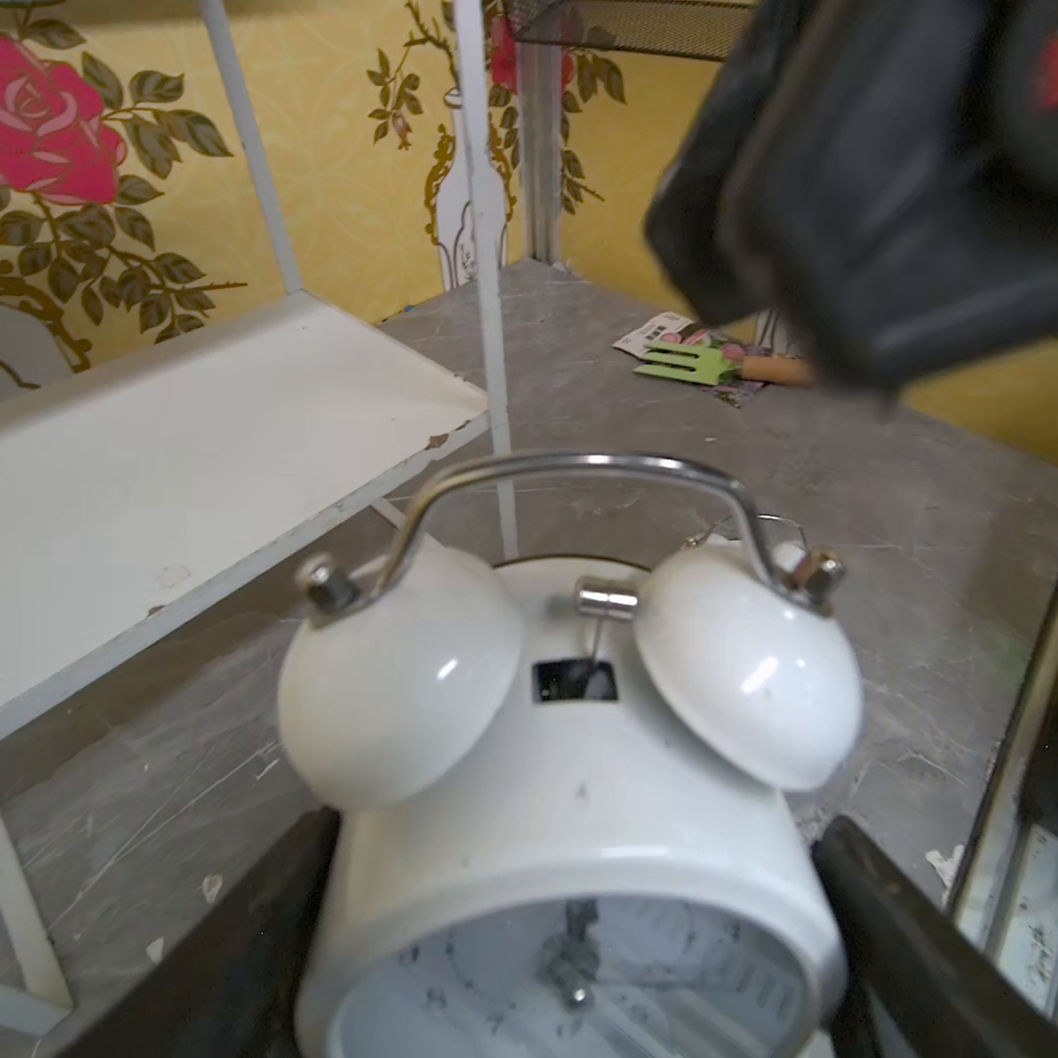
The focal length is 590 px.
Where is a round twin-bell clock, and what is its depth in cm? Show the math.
Location: (555, 729)
Endpoints: (288, 755), (845, 755)
Span in pixels = 845 - 288 = 557 px
Real span ≈ 7.1 cm
Distance from the camera = focal length · real span / span in pixels = 590 · 7.1 / 557 = 7.5 cm
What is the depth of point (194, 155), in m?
0.552
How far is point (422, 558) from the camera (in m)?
0.082
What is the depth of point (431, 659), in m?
0.072
